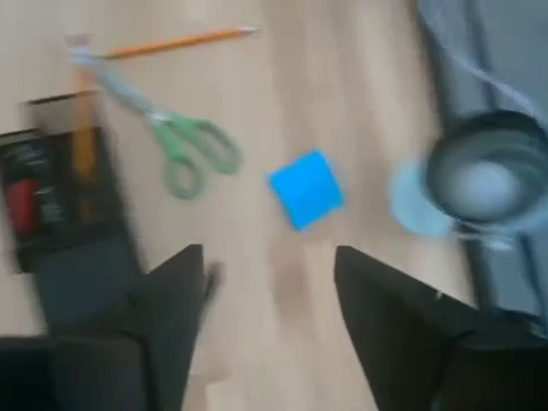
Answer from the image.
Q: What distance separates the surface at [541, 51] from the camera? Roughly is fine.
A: 67 cm
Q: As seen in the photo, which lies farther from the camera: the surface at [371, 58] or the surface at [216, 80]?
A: the surface at [371, 58]
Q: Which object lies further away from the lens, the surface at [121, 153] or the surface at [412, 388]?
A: the surface at [121, 153]
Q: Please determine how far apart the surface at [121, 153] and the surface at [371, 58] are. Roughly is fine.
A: 36 cm
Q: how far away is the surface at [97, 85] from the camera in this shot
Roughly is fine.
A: 38 cm
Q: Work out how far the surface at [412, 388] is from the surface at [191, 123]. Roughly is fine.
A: 37 cm
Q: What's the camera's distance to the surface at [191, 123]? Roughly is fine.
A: 40 cm
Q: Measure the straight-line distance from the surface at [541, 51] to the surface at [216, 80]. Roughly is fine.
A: 59 cm
